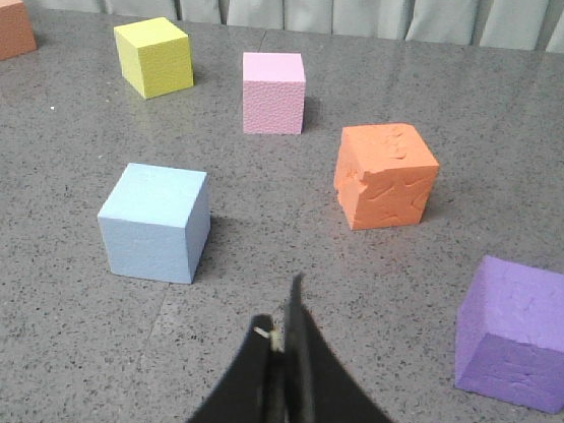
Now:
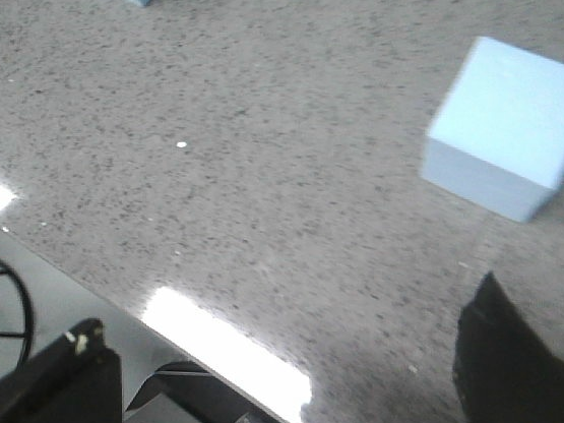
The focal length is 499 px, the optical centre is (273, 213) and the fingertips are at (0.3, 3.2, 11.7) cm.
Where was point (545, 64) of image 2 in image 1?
[169, 170]
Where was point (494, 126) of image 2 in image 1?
[143, 203]
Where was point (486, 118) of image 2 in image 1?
[137, 200]
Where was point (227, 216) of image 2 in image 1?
out of view
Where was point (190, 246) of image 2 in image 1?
out of view
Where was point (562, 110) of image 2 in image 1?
[184, 189]
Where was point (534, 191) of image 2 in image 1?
[179, 238]
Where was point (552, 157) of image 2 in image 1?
[182, 212]
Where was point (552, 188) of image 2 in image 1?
[186, 230]
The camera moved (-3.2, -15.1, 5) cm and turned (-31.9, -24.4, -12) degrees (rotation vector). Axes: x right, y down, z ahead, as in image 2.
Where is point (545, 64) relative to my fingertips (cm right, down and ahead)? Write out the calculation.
Match in image 1: (169, 170)
Lens distortion: small
Without the rotation = (169, 170) rotated by (31.9, 24.4, 12) degrees = (441, -168)
Parallax in y = -168 - 64 = -232 px
Pixels from centre = -168 - 213 = -381 px
Depth = (focal length × move down - pixels from centre × move ahead) / parallax = (499 × (-15.1) - (-381) × 5) / (-232) = (-7534.9 - (-1905)) / (-232) = -5629.9 / (-232) = 24.3 cm
Right of the camera ≈ 13.1 cm
Down from the camera ≈ -7.2 cm
From the fingertips = (right, down, depth) - fingertips = (13.1, -7.2, 24.3) - (0.3, 3.2, 11.7) = (12.8, -10.4, 12.6) cm
Is that point where the fingertips would close? no
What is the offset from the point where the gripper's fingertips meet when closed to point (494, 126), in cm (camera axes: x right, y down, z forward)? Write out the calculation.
Match in image 1: (143, 203)
Lens distortion: small
Without the rotation = (143, 203) rotated by (31.9, 24.4, 12) degrees = (400, -120)
Parallax in y = -120 - 126 = -246 px
Pixels from centre = -120 - 213 = -333 px
Depth = (focal length × move down - pixels from centre × move ahead) / parallax = (499 × (-15.1) - (-333) × 5) / (-246) = (-7534.9 - (-1665)) / (-246) = -5869.9 / (-246) = 23.9 cm
Right of the camera = (x - centre x) × depth / focal length = (494 - 273) × 23.9 / 499 = 10.6 cm
Down from the camera = (y - centre y) × depth / focal length = (126 - 213) × 23.9 / 499 = -4.2 cm
From the fingertips = (right, down, depth) - fingertips = (10.6, -4.2, 23.9) - (0.3, 3.2, 11.7) = (10.3, -7.4, 12.2) cm
Is that point where the fingertips would close? no
